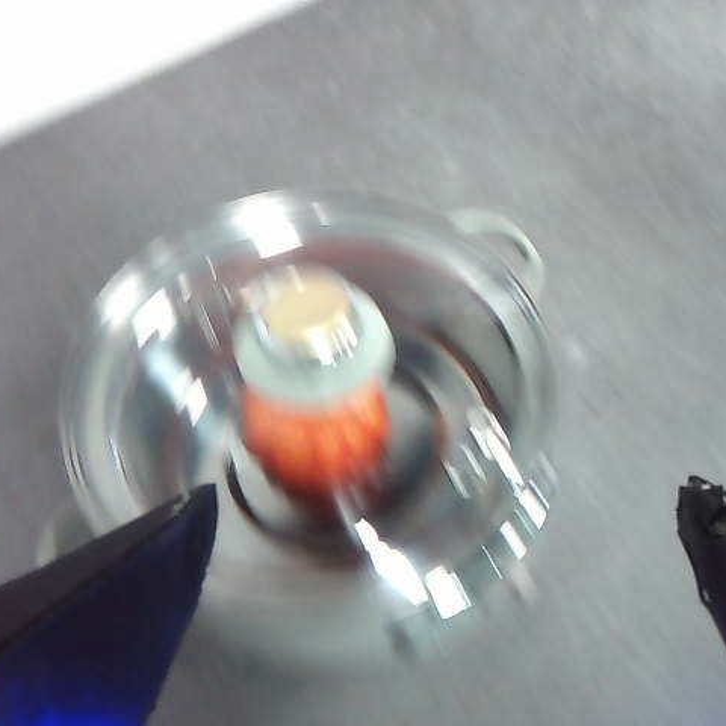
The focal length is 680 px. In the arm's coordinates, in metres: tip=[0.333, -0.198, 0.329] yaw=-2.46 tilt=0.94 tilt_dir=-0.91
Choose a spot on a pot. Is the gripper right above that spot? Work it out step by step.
Pot: at (167, 428)
Going straight down, the gripper lands at: (437, 714)
Gap right in the image ≈ -0.151 m
Gap up in the image ≈ 0.129 m
Image right, in the arm's axes = (cos(yaw), sin(yaw)) = (cos(-2.46), sin(-2.46)) = (-0.777, -0.630)
Image up, in the arm's axes = (-sin(yaw), cos(yaw)) = (0.630, -0.777)
Move = gap right · image right + gap up · image up = -0.151 · (-0.777, -0.630) + 0.129 · (0.630, -0.777) = (0.199, -0.005) m
Target = tip + move = (0.333, -0.198) + (0.199, -0.005) = (0.532, -0.203) m
Distance to move = √(0.199² + (-0.005)²) = 0.199 m
Lined up (within 0.02 m)? 0.199 ≥ 0.02, so no
